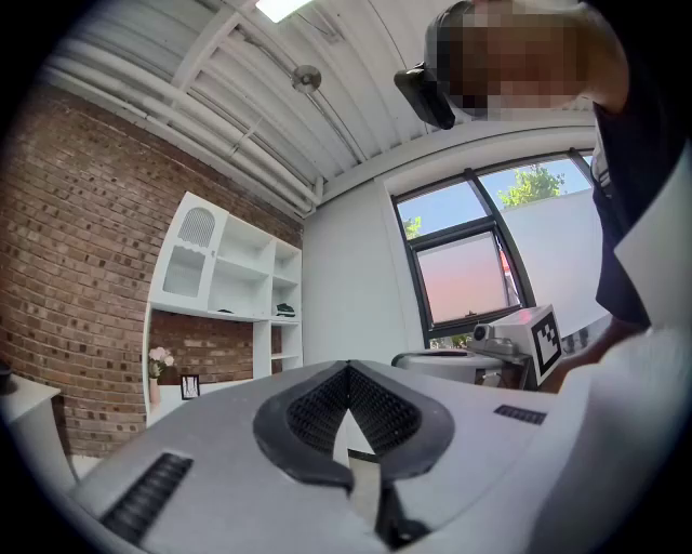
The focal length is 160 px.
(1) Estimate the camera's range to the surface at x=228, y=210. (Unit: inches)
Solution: 49.2 inches
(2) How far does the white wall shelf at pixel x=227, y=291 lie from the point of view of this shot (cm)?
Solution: 104.4 centimetres
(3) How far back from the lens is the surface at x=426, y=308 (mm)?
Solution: 1344 millimetres
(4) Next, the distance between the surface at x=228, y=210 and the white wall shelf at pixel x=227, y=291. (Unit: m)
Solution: 0.780 metres
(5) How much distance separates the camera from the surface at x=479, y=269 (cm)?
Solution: 126.2 centimetres
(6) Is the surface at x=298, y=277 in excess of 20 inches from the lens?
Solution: yep
